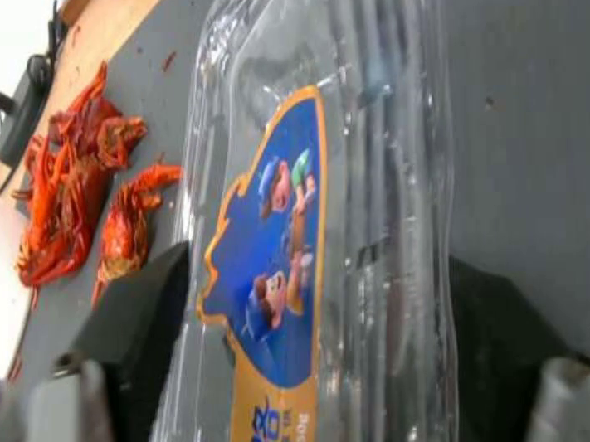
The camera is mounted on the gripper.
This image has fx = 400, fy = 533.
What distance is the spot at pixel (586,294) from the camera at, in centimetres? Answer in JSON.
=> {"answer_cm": 10}
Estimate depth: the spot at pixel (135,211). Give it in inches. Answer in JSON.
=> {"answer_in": 9}
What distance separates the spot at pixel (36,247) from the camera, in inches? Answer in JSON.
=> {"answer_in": 13}
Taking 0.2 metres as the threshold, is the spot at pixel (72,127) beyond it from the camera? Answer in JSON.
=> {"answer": true}
